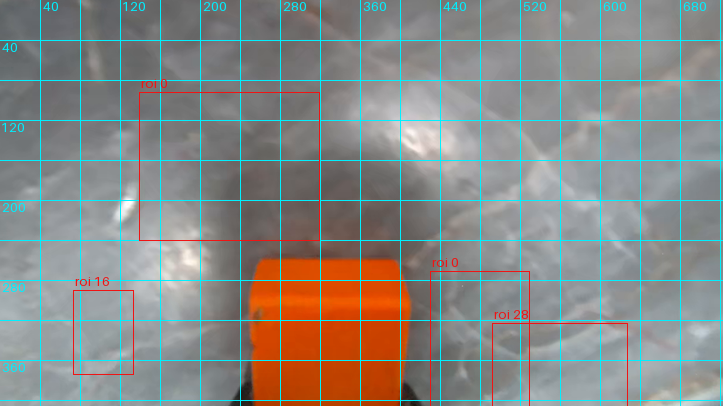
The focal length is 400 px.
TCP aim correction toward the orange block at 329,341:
0 centimeters to the left, 3 centimeters up
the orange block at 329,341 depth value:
7 centimeters
